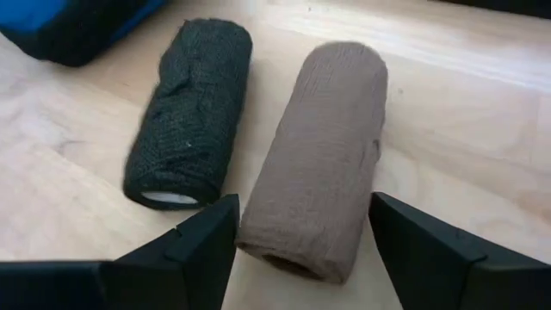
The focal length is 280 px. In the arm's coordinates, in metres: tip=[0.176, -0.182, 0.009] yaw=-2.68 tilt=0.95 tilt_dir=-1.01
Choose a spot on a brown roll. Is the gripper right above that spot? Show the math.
Brown roll: at (318, 155)
Going straight down, the gripper lands at: (304, 203)
Error right in the image ≈ 0.006 m
Error up in the image ≈ 0.005 m
Image right, in the arm's axes = (cos(yaw), sin(yaw)) = (cos(-2.68), sin(-2.68)) = (-0.895, -0.445)
Image up, in the arm's axes = (-sin(yaw), cos(yaw)) = (0.445, -0.895)
Move = error right × image right + error up × image up = 0.006 × (-0.895, -0.445) + 0.005 × (0.445, -0.895) = (-0.003, -0.007) m
New position = tip + move = (0.176, -0.182) + (-0.003, -0.007) = (0.173, -0.189) m
Distance to move = √((-0.003)² + (-0.007)²) = 0.008 m
Lined up (within 0.02 m)? 0.008 < 0.02, so yes
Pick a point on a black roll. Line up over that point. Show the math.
Black roll: at (191, 112)
Going straight down, the gripper lands at: (304, 203)
Error right in the image ≈ -0.045 m
Error up in the image ≈ 0.035 m
Image right, in the arm's axes = (cos(yaw), sin(yaw)) = (cos(-2.68), sin(-2.68)) = (-0.895, -0.445)
Image up, in the arm's axes = (-sin(yaw), cos(yaw)) = (0.445, -0.895)
Move = error right × image right + error up × image up = -0.045 × (-0.895, -0.445) + 0.035 × (0.445, -0.895) = (0.056, -0.011) m
New position = tip + move = (0.176, -0.182) + (0.056, -0.011) = (0.232, -0.193) m
Distance to move = √(0.056² + (-0.011)²) = 0.057 m
Lined up before the move (within 0.02 m)? 0.057 ≥ 0.02, so no
